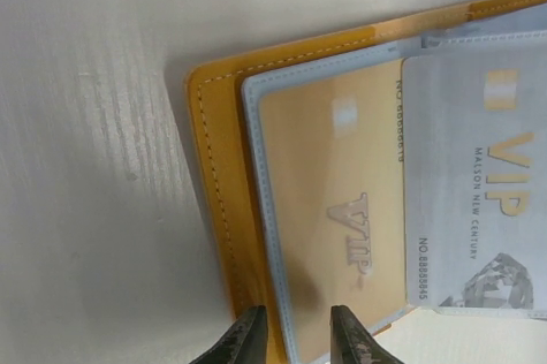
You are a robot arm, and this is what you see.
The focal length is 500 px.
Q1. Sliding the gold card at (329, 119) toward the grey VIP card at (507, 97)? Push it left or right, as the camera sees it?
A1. right

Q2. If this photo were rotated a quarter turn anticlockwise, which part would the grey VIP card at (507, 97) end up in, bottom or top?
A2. top

